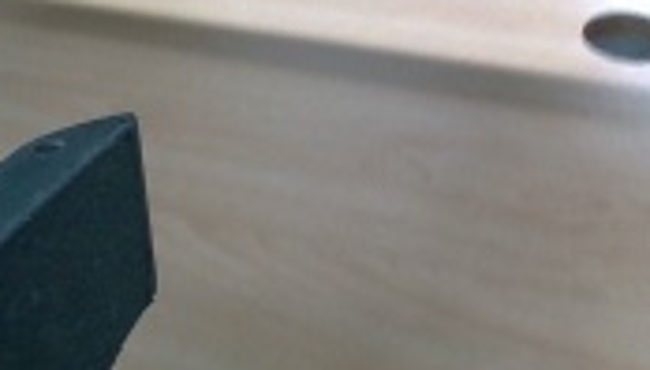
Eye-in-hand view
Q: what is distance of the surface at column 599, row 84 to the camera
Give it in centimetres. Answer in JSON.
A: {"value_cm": 37.2}
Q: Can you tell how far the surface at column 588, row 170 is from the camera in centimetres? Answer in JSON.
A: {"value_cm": 32.6}
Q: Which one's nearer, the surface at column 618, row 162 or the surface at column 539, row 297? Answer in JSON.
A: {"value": "surface at column 539, row 297"}
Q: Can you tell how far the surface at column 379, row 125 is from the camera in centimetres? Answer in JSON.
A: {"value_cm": 36.6}
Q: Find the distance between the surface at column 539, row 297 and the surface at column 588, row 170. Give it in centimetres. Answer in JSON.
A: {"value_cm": 7.5}
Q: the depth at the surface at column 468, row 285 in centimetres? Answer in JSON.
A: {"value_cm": 28.5}
